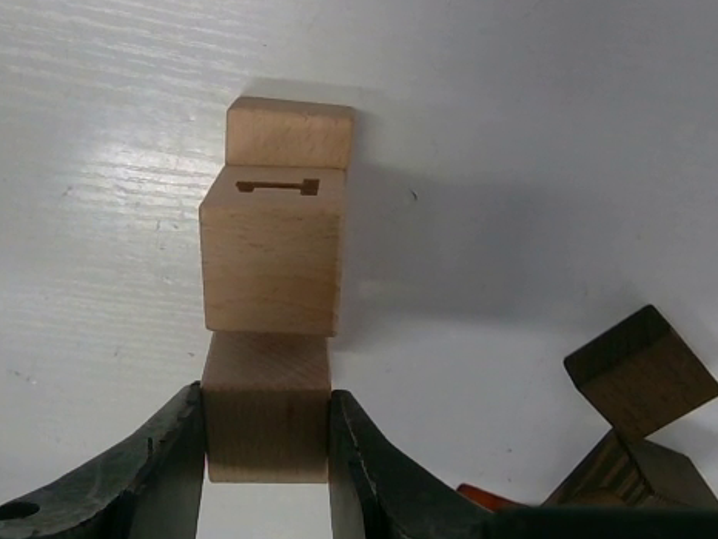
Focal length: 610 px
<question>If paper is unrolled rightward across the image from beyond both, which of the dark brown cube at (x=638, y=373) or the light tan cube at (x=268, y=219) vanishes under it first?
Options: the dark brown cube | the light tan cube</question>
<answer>the light tan cube</answer>
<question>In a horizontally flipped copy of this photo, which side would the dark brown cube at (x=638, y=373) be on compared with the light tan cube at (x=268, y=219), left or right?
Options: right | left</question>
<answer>left</answer>
